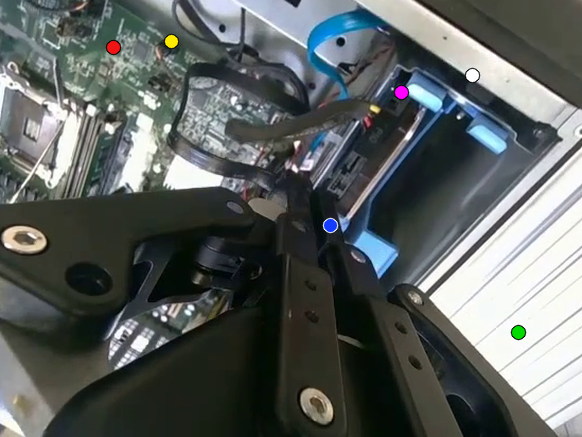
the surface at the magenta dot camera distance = 17.7cm
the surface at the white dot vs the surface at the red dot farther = the surface at the red dot
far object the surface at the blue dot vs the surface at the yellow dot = the surface at the yellow dot
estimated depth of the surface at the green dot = 39.4cm
